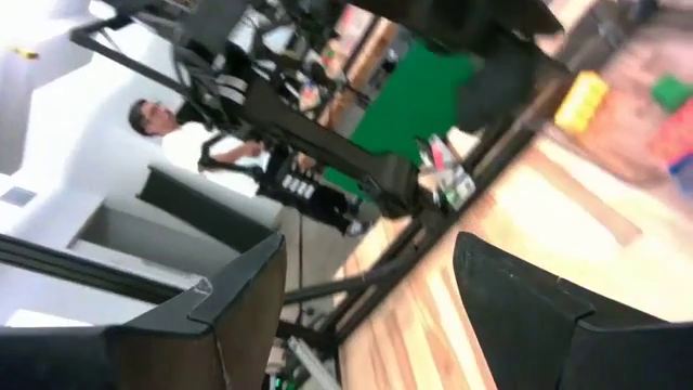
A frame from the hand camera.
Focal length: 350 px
Question: teleop check: sideways distance from claw to the green block seen at (x=672, y=92)?
Answer: Right 30.3 cm.

Question: wrist view, how much up or down to line the jaws with the green block seen at (x=672, y=92)?
Answer: Up 2.7 cm.

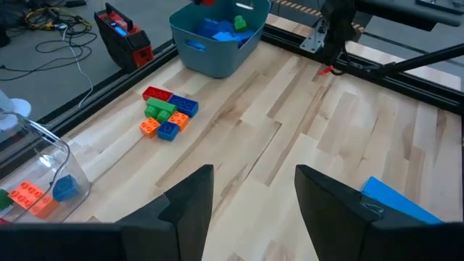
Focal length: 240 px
Question: teleop check: sideways distance from claw to the green brick seen at (x=160, y=104)?
Answer: Left 16.9 cm.

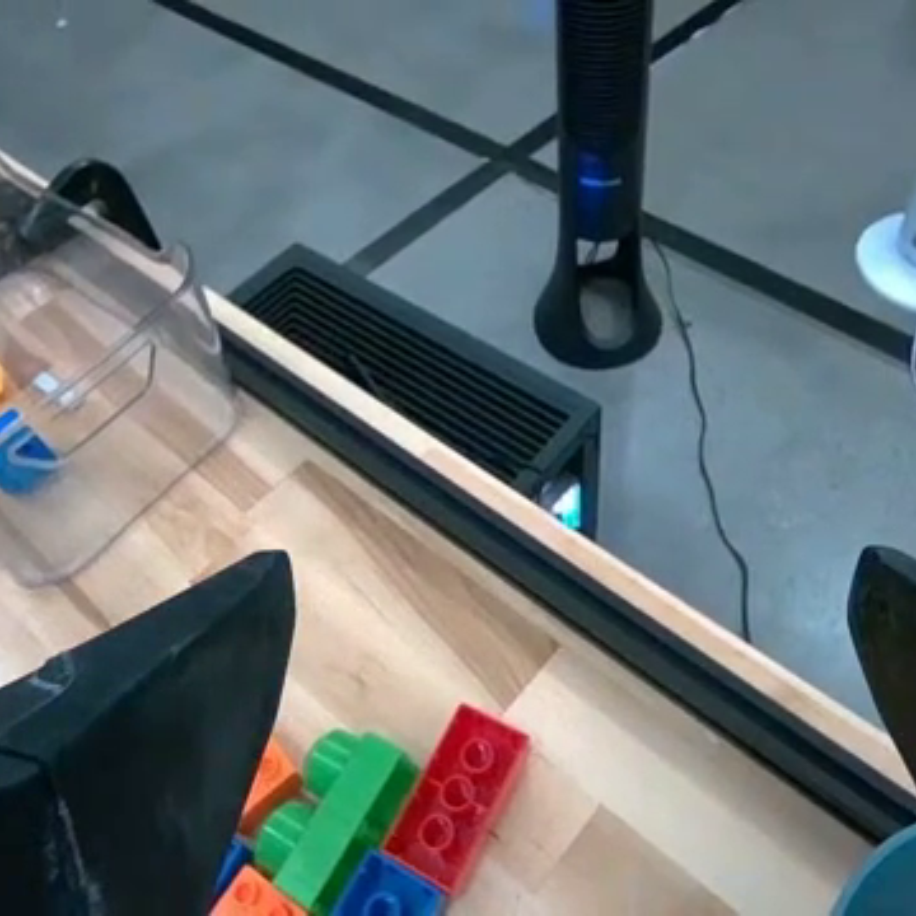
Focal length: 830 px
Question: teleop check: sideways distance from claw to the blue block seen at (x=21, y=474)?
Answer: Left 22.1 cm.

